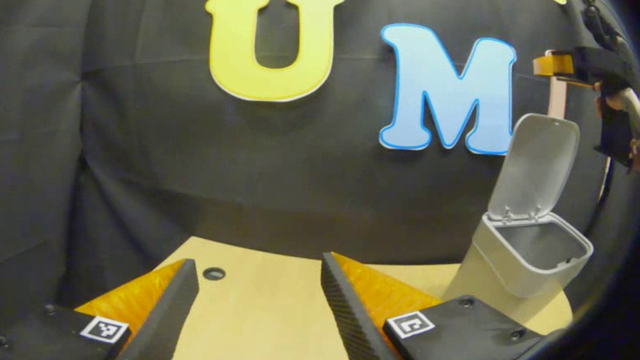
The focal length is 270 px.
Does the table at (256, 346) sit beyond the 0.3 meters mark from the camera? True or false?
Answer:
true
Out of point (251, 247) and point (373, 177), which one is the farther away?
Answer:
point (251, 247)
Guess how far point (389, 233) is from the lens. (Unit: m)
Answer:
0.668 meters
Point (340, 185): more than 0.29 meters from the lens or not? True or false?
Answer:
true
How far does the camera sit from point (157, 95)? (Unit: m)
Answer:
0.600 meters
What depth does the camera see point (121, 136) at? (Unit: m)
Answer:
0.644 meters
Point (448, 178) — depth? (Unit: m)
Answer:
0.575 meters
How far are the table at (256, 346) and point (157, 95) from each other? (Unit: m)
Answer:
0.745 meters
